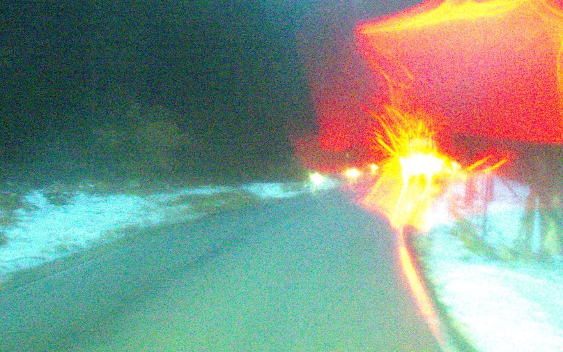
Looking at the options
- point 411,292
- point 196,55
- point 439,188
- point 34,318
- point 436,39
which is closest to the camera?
point 34,318

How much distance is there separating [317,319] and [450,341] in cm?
186

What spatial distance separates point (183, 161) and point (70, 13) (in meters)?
26.9

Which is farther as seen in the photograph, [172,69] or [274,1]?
[172,69]

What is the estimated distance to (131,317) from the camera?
1363cm

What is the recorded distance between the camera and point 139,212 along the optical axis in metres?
37.9

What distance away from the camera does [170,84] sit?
252 ft

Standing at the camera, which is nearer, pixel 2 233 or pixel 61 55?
pixel 2 233

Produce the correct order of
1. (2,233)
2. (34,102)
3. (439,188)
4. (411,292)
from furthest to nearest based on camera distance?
(439,188) → (34,102) → (2,233) → (411,292)

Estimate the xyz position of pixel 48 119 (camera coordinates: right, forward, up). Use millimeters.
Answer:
(-12101, 69376, 2889)

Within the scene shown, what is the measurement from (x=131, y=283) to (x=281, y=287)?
2.39 m

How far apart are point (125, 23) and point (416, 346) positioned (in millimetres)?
59724

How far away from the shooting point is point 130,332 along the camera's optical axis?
1234 cm

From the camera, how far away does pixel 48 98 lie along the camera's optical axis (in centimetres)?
6904

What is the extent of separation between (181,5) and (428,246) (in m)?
53.1

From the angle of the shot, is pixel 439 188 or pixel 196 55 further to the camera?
pixel 196 55

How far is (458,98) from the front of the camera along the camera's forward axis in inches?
1002

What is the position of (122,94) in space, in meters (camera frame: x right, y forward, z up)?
(-7.78, 65.28, 3.98)

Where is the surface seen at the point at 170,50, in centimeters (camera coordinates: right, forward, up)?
(-644, 7742, 723)

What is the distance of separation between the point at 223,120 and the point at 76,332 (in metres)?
63.7

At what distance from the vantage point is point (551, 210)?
68.4 feet

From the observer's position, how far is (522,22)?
25.7 metres

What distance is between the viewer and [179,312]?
13.8m
